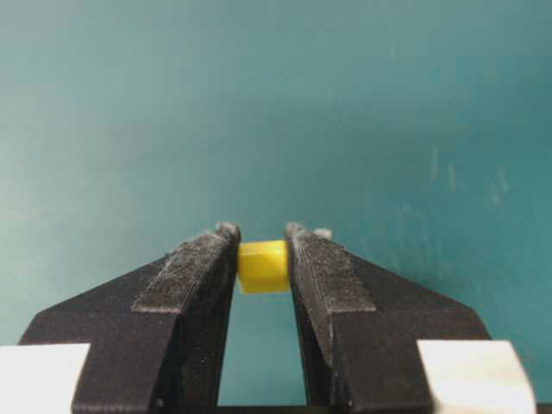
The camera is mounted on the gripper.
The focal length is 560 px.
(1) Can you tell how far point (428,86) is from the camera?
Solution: 20.1 cm
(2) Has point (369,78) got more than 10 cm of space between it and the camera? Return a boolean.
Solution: True
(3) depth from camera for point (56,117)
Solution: 20.7 cm
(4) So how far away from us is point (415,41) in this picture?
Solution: 20.3 cm
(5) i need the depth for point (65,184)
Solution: 20.3 cm
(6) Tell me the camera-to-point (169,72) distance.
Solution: 20.7 cm
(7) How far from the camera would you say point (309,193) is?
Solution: 19.8 cm
